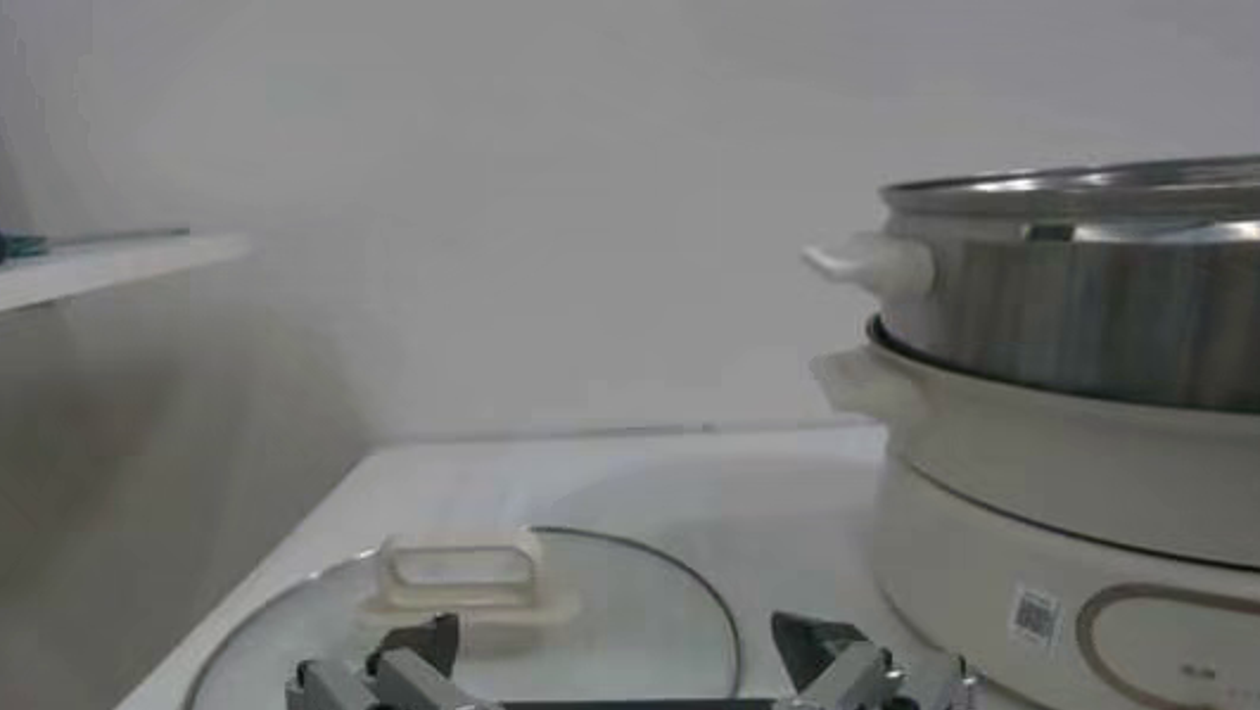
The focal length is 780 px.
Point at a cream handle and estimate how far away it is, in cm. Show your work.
Position in the image: (879, 262)
Edge pixels: (815, 265), (933, 265)
Size in the image = 933 - 815 = 118 px
Real size ≈ 4.9 cm
Depth = focal length · real size / size in the image = 780 · 4.9 / 118 = 32.4 cm
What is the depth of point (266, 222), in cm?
71.3
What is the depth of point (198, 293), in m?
0.740
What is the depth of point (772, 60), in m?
0.630
